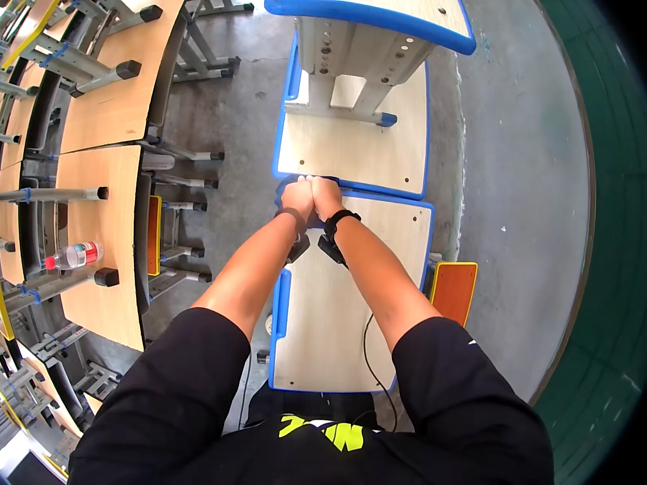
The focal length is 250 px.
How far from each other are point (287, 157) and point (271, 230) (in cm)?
25.7

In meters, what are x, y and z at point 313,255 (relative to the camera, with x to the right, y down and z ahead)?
(-0.022, 0.031, 0.589)

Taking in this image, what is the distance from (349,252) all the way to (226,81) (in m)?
1.350

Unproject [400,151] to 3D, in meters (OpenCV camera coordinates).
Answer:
(0.201, -0.230, 0.584)

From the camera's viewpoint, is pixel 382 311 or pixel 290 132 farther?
pixel 290 132

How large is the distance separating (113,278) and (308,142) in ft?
2.245

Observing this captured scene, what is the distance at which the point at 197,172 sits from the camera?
3.954 ft

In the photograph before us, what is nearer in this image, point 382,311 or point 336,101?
point 382,311

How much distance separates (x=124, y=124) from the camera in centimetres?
49.4

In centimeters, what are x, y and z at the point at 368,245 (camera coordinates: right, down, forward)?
(6.6, 0.5, 36.1)

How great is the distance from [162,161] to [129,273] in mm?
470

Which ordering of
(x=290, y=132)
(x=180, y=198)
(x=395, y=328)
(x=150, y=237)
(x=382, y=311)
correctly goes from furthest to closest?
1. (x=180, y=198)
2. (x=150, y=237)
3. (x=290, y=132)
4. (x=382, y=311)
5. (x=395, y=328)

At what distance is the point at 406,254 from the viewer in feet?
2.044

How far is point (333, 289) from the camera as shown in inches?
23.57

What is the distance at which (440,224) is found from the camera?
4.544 feet

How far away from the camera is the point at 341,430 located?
233mm

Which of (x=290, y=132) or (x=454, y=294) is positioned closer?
(x=290, y=132)

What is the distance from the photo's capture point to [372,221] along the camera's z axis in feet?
1.975

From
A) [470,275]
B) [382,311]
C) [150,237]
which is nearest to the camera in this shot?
[382,311]

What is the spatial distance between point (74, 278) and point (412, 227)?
1.014m

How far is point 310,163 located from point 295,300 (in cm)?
33.9

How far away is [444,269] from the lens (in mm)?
986

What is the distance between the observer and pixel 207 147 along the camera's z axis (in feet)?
4.025
